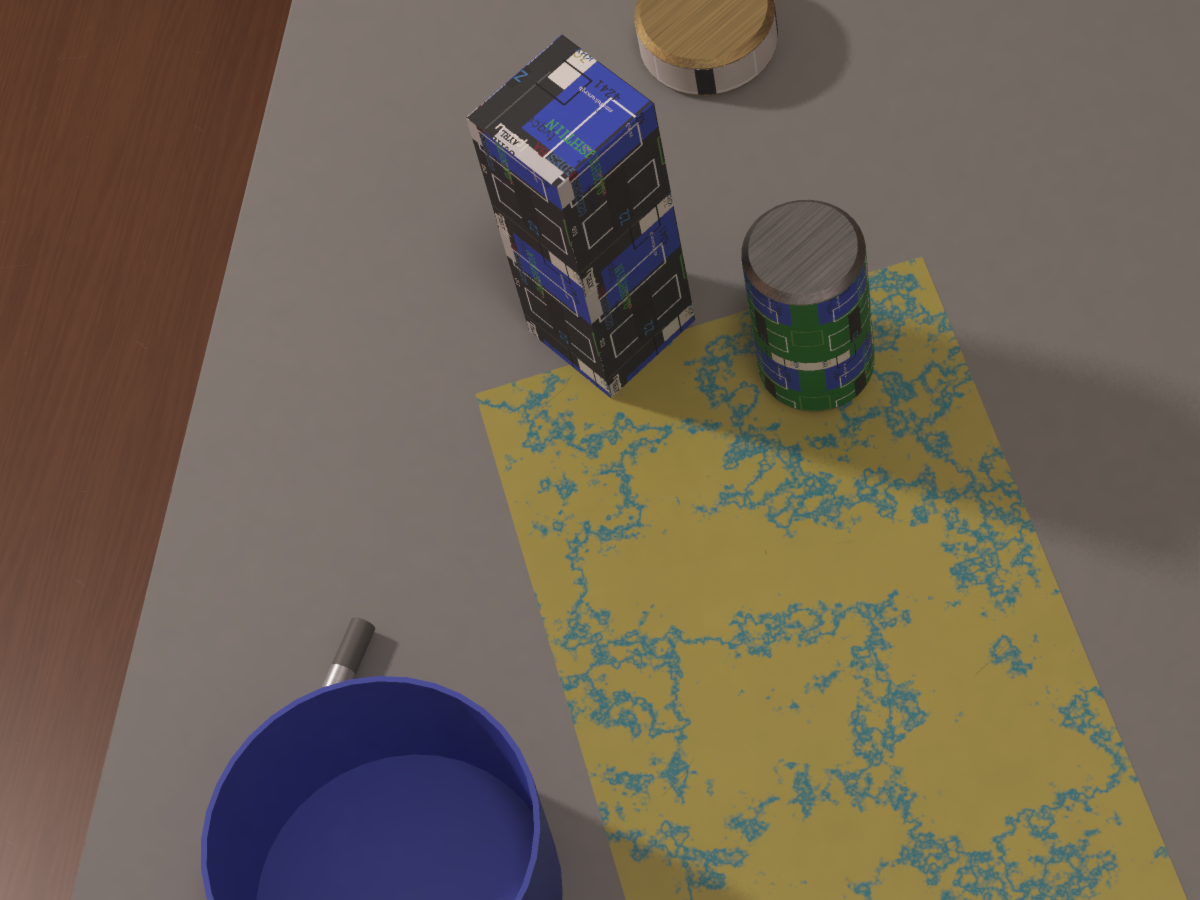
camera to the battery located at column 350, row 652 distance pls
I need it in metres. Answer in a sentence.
The battery located at column 350, row 652 appears at a camera distance of 1.46 m.
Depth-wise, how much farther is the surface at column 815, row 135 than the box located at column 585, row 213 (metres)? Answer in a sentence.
The surface at column 815, row 135 is farther from the camera than the box located at column 585, row 213 by 0.22 m.
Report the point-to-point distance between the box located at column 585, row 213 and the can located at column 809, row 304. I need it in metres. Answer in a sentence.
A string stretched from the box located at column 585, row 213 to the can located at column 809, row 304 would measure 0.13 m.
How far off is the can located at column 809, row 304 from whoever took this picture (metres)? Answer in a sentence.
In camera coordinates, the can located at column 809, row 304 has a depth of 1.40 m.
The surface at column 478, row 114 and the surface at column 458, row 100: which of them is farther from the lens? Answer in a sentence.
For the surface at column 478, row 114 versus the surface at column 458, row 100, the deeper object is the surface at column 458, row 100.
